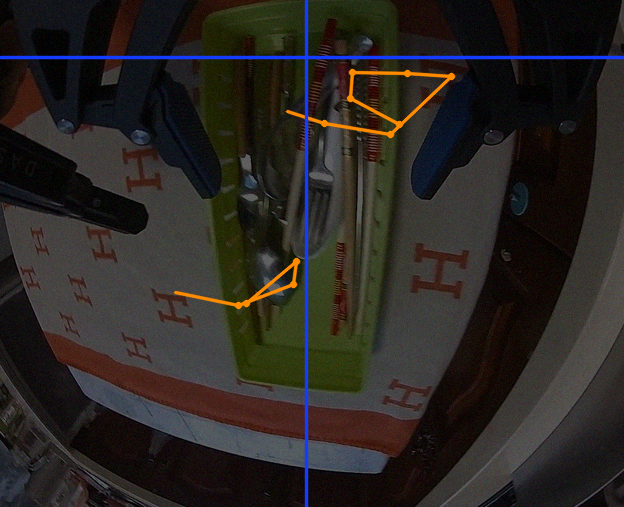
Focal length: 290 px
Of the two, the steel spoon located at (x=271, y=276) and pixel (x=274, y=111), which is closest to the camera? pixel (x=274, y=111)
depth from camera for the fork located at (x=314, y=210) 8 inches
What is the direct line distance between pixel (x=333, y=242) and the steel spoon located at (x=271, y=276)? 2 inches
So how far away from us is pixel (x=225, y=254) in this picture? 8 inches
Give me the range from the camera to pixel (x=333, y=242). 9 inches
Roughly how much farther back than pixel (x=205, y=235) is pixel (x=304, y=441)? 5 inches
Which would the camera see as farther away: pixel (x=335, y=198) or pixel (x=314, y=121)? pixel (x=335, y=198)
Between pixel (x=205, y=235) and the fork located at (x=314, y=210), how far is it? 4 inches
